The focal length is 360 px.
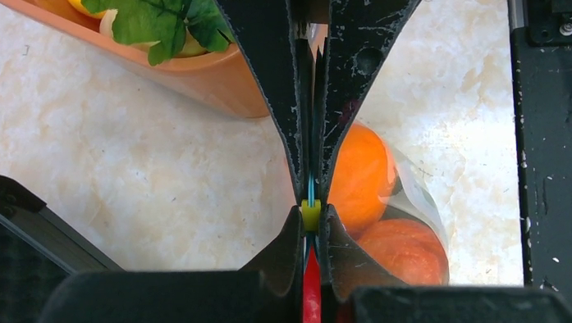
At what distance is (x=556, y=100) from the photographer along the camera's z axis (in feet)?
1.106

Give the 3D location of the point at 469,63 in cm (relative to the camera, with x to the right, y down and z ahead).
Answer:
(19.7, -10.6, 36.8)

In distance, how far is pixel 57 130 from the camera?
0.458 metres

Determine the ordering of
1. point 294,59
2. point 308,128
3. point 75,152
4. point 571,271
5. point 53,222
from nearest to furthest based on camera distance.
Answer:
point 294,59 → point 308,128 → point 53,222 → point 571,271 → point 75,152

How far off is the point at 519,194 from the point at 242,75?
28.6 cm

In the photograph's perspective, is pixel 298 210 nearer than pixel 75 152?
Yes

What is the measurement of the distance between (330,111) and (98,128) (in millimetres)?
411

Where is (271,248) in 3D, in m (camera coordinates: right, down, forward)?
(-0.004, 0.024, 0.097)

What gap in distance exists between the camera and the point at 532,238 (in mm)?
316

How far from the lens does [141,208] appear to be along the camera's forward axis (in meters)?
0.410

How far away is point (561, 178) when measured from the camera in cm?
32.1

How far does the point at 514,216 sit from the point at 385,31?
32.1cm

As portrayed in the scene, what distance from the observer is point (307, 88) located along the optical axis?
0.373ft

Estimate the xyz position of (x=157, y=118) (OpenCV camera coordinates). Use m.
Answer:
(-0.151, -0.051, 0.432)

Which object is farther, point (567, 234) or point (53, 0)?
point (53, 0)

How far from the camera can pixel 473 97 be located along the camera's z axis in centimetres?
35.9

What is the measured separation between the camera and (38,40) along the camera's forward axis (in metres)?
0.496

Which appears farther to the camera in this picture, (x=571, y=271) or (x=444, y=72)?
(x=444, y=72)

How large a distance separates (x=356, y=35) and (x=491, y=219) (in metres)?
0.314

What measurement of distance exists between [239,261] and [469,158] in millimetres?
260

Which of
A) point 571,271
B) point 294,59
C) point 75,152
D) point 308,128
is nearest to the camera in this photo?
point 294,59

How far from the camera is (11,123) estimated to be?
0.475 meters

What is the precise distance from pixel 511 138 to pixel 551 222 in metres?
0.090
